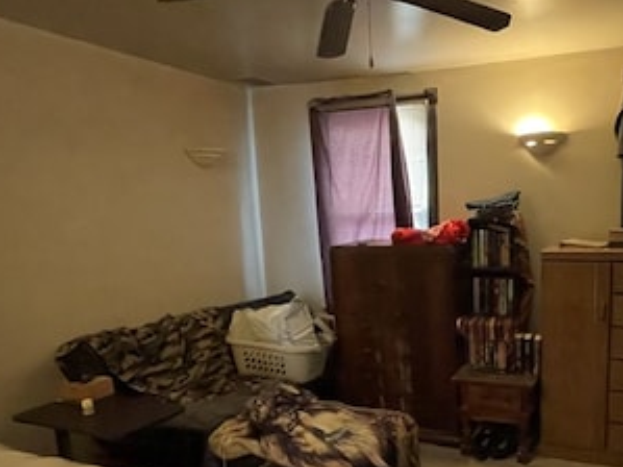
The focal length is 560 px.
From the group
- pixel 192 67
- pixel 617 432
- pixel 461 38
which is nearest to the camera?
pixel 617 432

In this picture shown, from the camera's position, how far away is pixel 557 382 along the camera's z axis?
2.81 m

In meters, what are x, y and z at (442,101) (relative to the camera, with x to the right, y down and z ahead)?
(0.90, -0.85, 3.78)

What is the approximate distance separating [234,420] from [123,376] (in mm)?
778

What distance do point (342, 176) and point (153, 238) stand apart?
129cm

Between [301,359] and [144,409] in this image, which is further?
[301,359]

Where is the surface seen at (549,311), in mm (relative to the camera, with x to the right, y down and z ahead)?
(1286, 421, 2829)

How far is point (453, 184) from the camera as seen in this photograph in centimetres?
375

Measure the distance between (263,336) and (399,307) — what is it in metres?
0.89

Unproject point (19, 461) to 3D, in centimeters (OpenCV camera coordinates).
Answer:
(-94, 78, 206)

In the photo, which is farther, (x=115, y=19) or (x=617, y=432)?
(x=115, y=19)

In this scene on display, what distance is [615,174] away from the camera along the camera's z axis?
3.20m

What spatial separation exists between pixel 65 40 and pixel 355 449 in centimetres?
257

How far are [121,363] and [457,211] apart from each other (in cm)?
221

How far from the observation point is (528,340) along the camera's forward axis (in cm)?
300

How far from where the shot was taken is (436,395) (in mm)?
3233

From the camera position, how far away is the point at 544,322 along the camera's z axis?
284cm

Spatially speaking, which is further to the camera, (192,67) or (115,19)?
(192,67)

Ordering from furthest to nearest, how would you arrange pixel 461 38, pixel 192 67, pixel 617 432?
pixel 192 67
pixel 461 38
pixel 617 432

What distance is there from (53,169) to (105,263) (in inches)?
21.3

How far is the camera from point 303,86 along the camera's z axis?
4.33 metres

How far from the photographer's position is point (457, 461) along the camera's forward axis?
9.73ft

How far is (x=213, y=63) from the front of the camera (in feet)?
12.7
